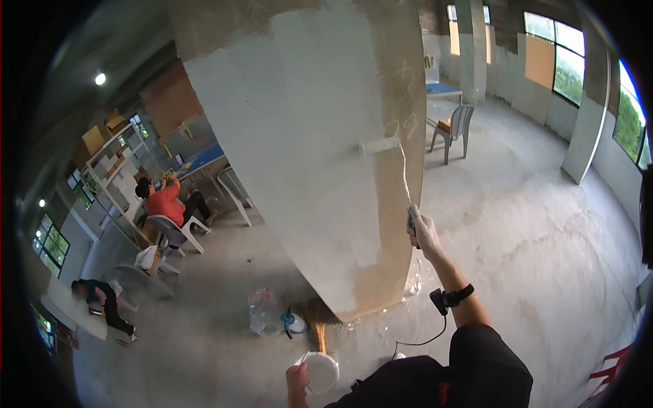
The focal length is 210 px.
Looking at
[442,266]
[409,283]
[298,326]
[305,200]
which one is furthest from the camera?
[409,283]

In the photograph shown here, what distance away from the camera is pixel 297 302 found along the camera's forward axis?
5.382 ft

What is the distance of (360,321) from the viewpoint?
1488mm

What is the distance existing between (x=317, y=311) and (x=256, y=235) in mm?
1179

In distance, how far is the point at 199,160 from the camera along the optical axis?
2.250 m

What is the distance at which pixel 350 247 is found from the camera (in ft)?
2.510

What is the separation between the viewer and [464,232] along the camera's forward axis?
1.823 m

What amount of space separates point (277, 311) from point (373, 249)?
1112mm

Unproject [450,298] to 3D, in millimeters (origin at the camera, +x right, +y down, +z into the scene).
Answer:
(262, 192, 411)

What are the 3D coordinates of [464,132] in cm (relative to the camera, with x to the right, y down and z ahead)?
(168.8, -111.2, 225.3)

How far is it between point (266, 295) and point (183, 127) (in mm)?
2555

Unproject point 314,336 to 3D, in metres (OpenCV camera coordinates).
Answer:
(-0.185, 0.936, 1.423)

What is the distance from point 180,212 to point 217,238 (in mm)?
608

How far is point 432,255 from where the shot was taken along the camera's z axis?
0.442 metres

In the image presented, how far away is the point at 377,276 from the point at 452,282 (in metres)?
0.642

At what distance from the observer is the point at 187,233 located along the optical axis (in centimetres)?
207.1

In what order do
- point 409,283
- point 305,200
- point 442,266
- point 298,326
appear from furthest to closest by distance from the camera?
1. point 409,283
2. point 298,326
3. point 305,200
4. point 442,266

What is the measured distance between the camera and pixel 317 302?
66.09 inches

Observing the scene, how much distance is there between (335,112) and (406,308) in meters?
1.534

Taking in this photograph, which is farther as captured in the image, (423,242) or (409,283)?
(409,283)

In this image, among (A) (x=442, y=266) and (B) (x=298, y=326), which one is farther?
(B) (x=298, y=326)

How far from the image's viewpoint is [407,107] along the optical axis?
1.450 ft

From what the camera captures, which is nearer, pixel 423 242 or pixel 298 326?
pixel 423 242
